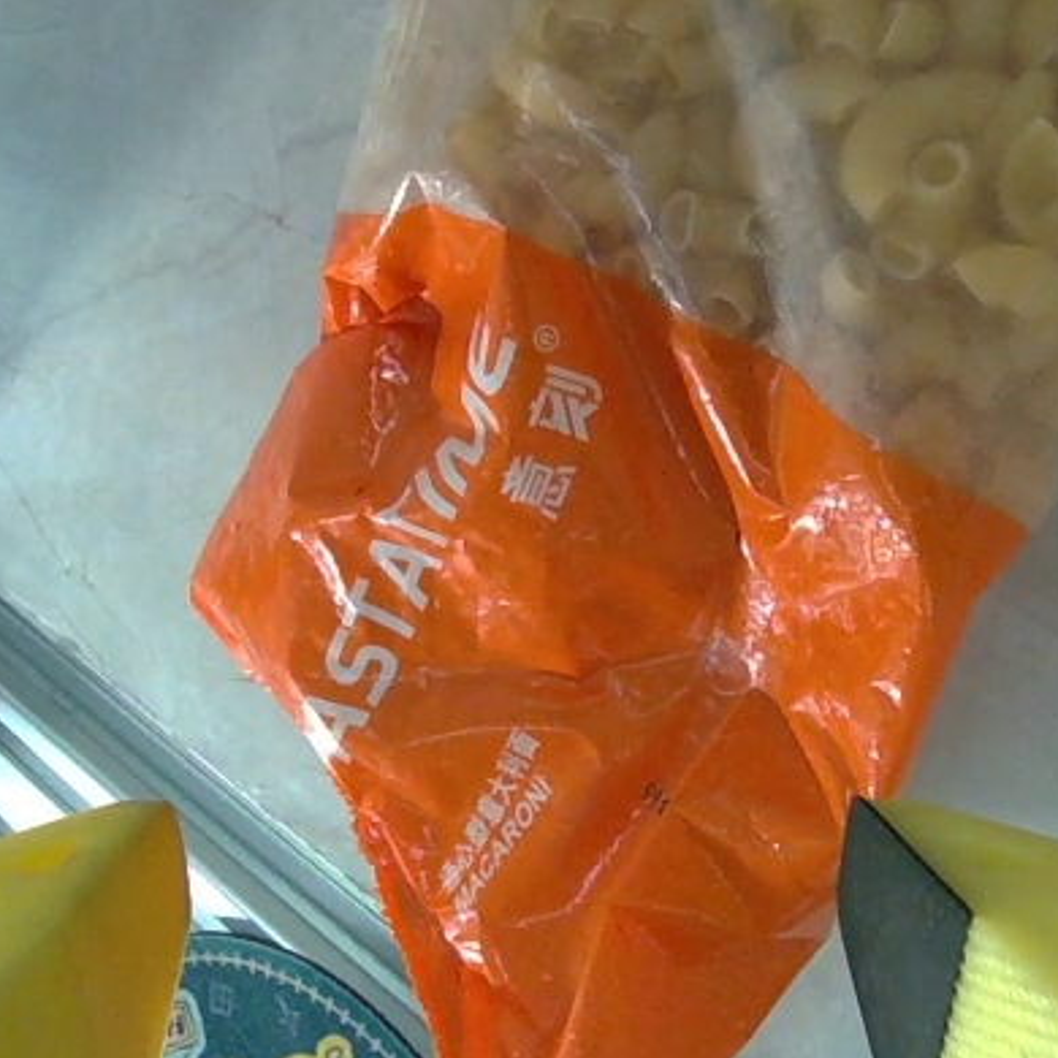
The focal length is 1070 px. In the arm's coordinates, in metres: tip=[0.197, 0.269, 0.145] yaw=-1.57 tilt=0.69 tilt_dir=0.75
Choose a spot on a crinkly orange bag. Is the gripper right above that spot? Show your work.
Crinkly orange bag: at (815, 147)
Where the gripper would land: (798, 675)
Error right in the image ≈ 0.009 m
Error up in the image ≈ 0.082 m
Image right, in the arm's axes = (cos(yaw), sin(yaw)) = (cos(-1.57), sin(-1.57)) = (0.001, -1.000)
Image up, in the arm's axes = (-sin(yaw), cos(yaw)) = (1.000, 0.001)
Move = error right × image right + error up × image up = 0.009 × (0.001, -1.000) + 0.082 × (1.000, 0.001) = (0.082, -0.009) m
Goal = tip + move = (0.197, 0.269) + (0.082, -0.009) = (0.279, 0.260) m
Length of the move = √(0.082² + (-0.009)²) = 0.082 m
Lined up (within 0.02 m)? 0.082 ≥ 0.02, so no
